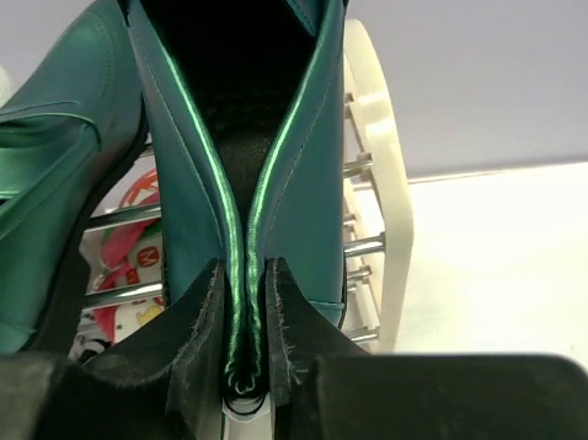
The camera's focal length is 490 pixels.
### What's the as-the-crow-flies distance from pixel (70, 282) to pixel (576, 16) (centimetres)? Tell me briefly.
Straight line: 53.3 centimeters.

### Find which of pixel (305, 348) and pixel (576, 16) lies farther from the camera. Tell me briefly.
It would be pixel (576, 16).

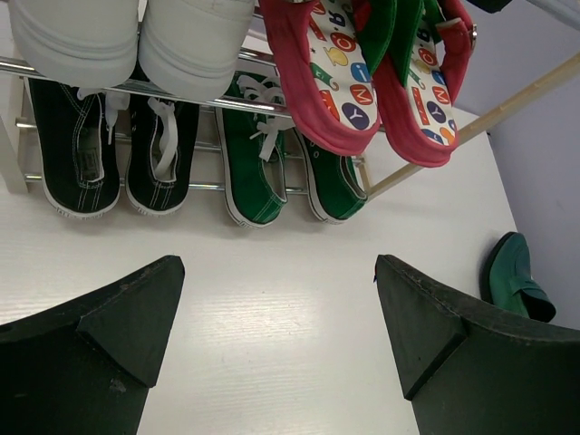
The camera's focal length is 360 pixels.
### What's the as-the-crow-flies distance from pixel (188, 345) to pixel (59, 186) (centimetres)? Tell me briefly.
Straight line: 20.6 centimeters.

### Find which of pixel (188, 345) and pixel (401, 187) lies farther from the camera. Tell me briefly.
It would be pixel (401, 187).

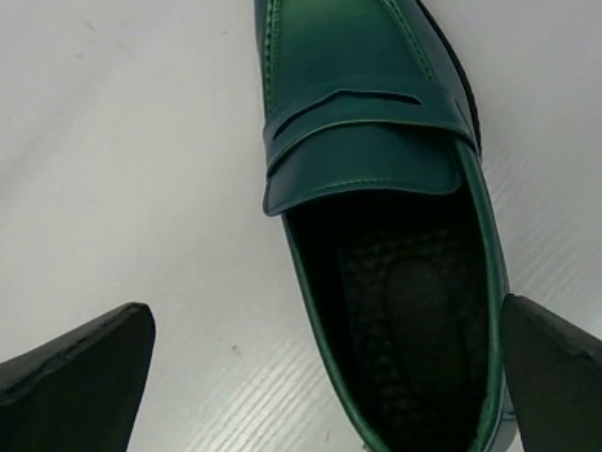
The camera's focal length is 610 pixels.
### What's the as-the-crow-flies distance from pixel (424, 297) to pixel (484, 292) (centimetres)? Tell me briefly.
Straight line: 2.6 centimeters.

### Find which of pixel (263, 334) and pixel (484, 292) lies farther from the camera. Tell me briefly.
It would be pixel (263, 334).

